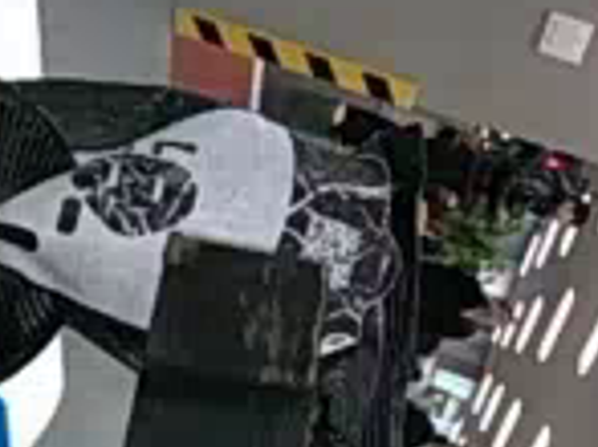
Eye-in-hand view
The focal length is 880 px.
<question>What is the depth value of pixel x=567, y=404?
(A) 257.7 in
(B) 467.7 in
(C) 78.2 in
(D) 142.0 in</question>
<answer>A</answer>
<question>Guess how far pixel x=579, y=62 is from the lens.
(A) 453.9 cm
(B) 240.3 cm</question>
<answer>B</answer>
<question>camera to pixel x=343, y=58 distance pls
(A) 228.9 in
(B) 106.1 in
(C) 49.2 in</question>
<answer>B</answer>
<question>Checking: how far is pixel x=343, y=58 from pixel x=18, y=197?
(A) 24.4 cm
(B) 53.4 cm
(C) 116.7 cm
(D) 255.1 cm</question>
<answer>D</answer>
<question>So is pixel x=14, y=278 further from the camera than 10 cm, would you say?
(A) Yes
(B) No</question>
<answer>A</answer>
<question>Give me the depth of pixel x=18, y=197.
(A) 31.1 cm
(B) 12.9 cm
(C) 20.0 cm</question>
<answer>C</answer>
